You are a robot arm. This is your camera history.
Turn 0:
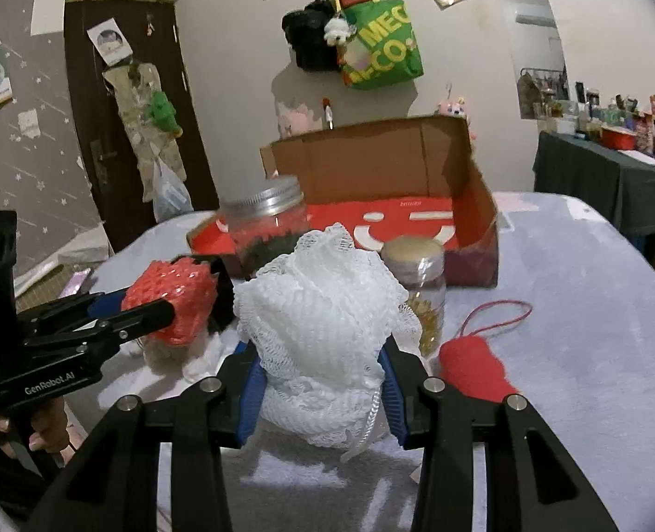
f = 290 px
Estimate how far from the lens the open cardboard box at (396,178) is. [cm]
Around 46.3 centimetres.
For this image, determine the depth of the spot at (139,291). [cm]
Around 16.8 centimetres.
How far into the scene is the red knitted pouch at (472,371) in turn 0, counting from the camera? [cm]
Around 13.8 centimetres.
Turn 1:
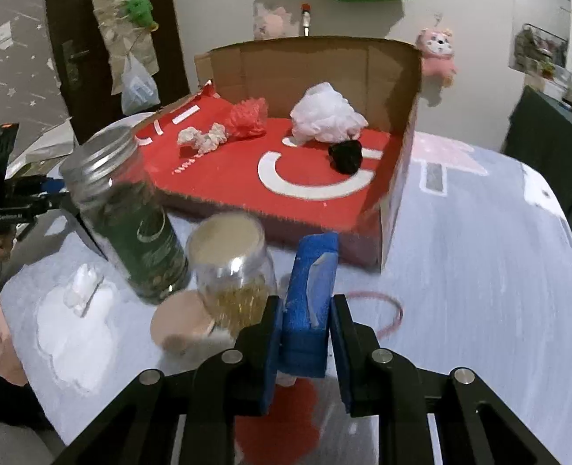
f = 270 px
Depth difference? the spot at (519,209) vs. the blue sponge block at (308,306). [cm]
Around 11.2 centimetres.
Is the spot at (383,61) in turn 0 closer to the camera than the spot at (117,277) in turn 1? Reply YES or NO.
NO.
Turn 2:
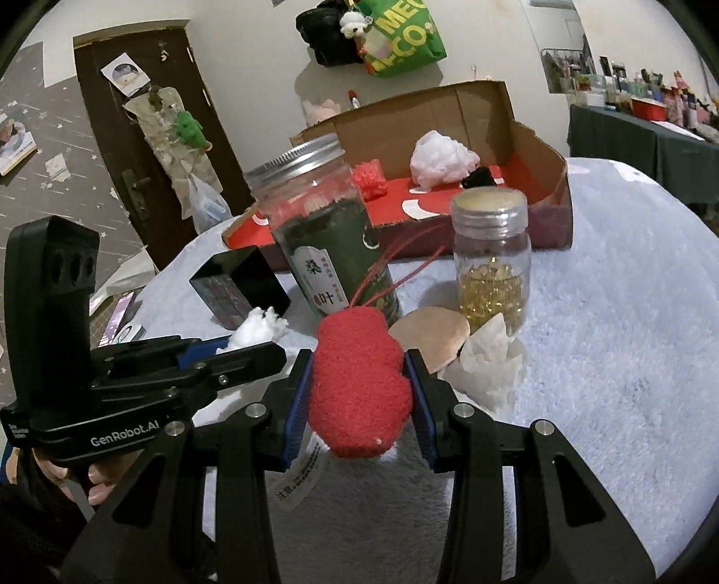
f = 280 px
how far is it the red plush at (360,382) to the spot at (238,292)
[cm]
Around 14.7 centimetres.
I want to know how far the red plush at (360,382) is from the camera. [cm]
Around 9.4 centimetres.
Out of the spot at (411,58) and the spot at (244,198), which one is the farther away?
The spot at (244,198).
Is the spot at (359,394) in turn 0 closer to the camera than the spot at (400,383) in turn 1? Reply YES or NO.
NO.
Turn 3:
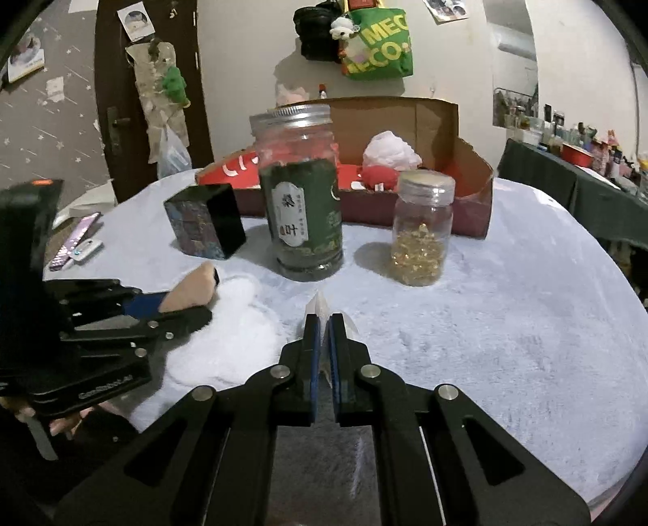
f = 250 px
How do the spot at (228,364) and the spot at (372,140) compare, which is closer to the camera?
The spot at (228,364).
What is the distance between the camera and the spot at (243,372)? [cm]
Around 12.8 centimetres.
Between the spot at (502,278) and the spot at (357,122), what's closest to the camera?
The spot at (502,278).
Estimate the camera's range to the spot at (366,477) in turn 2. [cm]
Around 10.8 centimetres.
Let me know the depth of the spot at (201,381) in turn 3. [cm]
Around 12.3 centimetres.
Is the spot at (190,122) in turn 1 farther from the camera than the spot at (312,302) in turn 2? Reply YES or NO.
YES.
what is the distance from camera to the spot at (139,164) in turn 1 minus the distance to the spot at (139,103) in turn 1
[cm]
Around -95.9 centimetres.
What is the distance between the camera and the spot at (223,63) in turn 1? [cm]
Around 40.5 centimetres.
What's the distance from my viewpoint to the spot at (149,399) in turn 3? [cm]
Around 10.7 centimetres.
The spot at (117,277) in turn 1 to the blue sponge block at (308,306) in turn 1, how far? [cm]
Around 20.4 centimetres.
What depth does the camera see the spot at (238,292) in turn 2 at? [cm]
Around 20.3 centimetres.
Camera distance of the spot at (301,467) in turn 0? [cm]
Around 13.4 centimetres.
